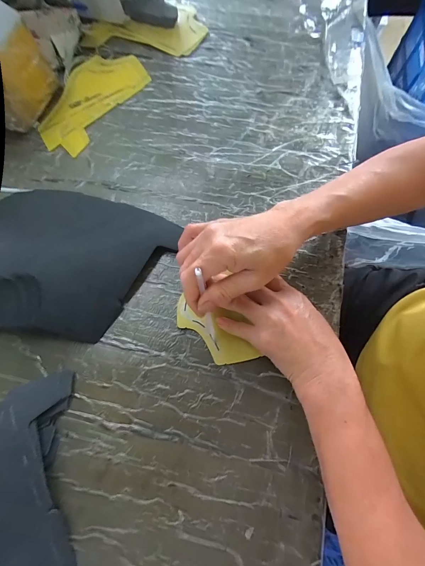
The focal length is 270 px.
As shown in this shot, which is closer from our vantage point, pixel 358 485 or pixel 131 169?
pixel 358 485

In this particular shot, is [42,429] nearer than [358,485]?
No

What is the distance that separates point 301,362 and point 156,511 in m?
0.20

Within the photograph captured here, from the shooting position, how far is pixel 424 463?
245 mm

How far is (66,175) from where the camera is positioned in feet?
1.26

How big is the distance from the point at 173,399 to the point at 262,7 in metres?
0.63

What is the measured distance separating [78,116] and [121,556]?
0.54 meters

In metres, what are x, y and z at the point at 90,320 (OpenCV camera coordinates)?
(-0.138, 0.042, 0.307)

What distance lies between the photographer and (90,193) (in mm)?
374

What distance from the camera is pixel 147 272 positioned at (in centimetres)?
33.5

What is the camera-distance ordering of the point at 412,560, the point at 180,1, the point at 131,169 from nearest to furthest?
the point at 412,560
the point at 131,169
the point at 180,1

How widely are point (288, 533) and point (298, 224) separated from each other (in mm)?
279

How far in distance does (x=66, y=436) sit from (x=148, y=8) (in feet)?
2.07

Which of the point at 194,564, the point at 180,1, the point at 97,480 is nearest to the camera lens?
the point at 194,564

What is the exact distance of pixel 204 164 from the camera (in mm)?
376

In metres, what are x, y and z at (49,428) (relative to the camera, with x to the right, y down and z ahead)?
(-0.168, 0.150, 0.280)

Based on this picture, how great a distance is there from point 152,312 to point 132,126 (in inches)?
11.24

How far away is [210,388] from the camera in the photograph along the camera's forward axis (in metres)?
0.29

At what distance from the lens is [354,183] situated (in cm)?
26.4

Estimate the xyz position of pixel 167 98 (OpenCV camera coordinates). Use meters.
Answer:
(-0.069, -0.283, 0.418)

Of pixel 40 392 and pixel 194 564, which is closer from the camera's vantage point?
pixel 194 564

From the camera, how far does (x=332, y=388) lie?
22.3cm

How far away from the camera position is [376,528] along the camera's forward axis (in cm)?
18.7
